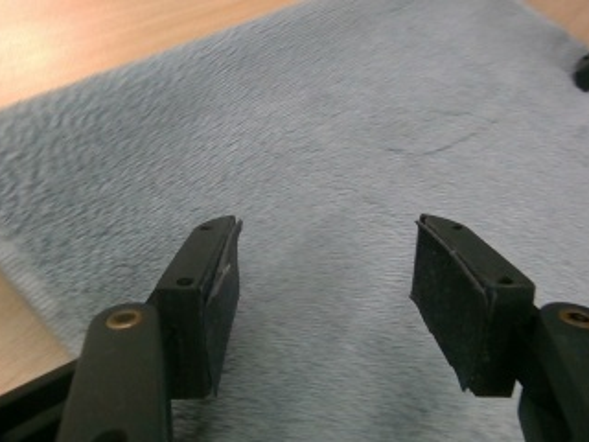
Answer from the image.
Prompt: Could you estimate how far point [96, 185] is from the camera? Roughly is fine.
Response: 12 cm

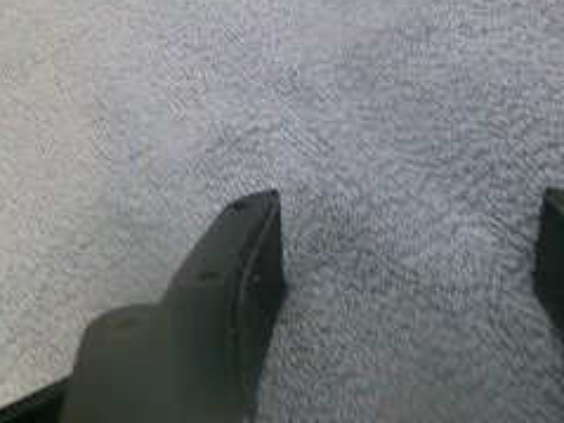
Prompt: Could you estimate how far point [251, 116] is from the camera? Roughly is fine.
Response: 16 cm

